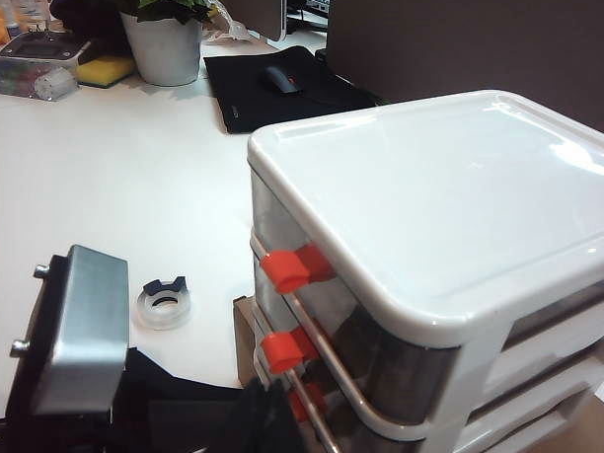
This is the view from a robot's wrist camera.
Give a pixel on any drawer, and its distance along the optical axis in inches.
column 433, row 225, 6.0 inches
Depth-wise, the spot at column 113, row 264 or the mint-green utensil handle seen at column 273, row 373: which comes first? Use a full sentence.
I can't tell, because I don't see any mint-green utensil handle.
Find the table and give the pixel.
column 116, row 185
